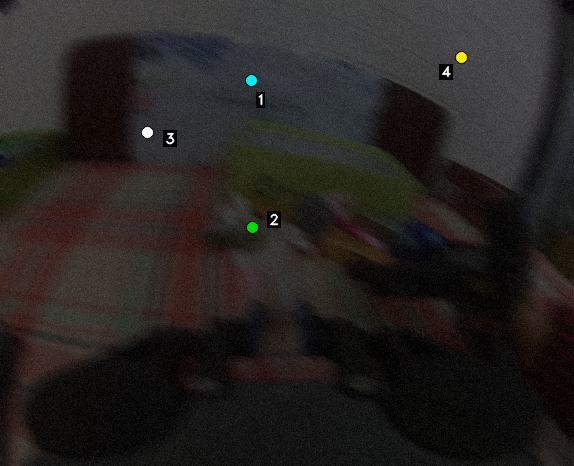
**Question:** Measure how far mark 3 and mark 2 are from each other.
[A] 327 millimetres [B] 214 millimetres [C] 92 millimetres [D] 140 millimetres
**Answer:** A

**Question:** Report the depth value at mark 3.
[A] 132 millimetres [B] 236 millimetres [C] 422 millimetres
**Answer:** C

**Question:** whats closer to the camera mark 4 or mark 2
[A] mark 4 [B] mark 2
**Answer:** B

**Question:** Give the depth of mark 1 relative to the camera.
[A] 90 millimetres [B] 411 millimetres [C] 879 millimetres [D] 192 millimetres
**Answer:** B

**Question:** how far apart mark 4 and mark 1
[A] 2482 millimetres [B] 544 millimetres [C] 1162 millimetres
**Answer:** B

